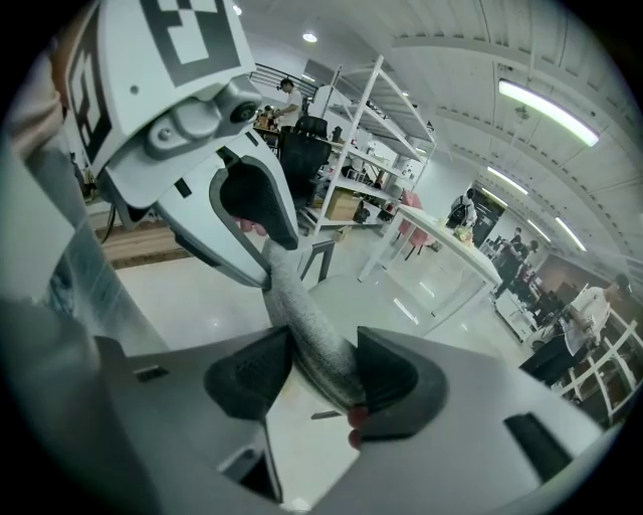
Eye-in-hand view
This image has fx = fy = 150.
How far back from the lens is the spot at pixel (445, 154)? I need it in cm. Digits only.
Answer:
397.9
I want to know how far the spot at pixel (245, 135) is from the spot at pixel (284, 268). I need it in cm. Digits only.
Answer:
11.7
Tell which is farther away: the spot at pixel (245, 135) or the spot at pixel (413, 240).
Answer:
spot at pixel (413, 240)
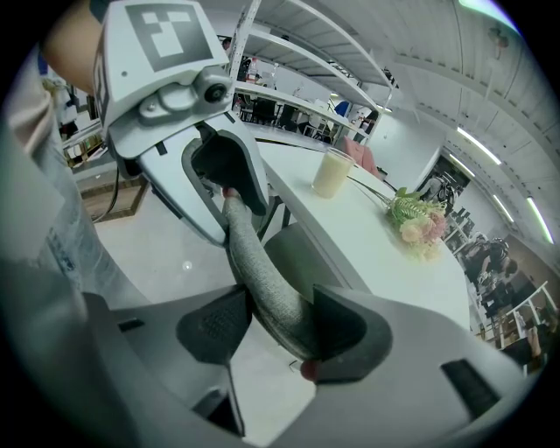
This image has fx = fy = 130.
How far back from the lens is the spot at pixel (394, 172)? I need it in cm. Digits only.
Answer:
389.8
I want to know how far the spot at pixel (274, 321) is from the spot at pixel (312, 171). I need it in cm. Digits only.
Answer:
33.4
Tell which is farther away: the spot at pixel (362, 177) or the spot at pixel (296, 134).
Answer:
spot at pixel (296, 134)
